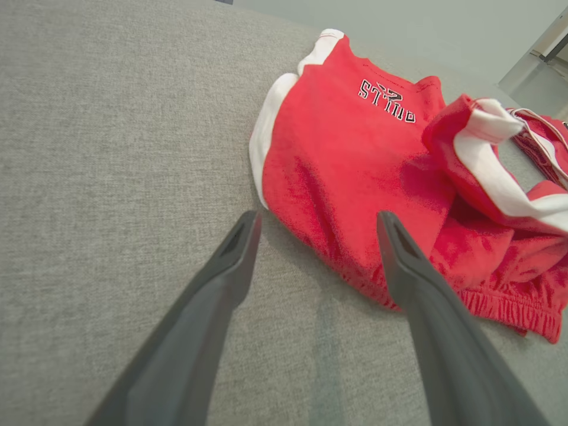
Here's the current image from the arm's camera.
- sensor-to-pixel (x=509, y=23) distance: 75.5 centimeters
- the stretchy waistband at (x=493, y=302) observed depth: 15.3 centimeters
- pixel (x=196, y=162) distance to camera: 15.9 centimeters
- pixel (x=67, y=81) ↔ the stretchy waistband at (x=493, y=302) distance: 27.0 centimeters
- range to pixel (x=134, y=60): 19.0 centimeters
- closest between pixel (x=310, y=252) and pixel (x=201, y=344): Pixel (x=201, y=344)
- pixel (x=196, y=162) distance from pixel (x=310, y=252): 7.8 centimeters
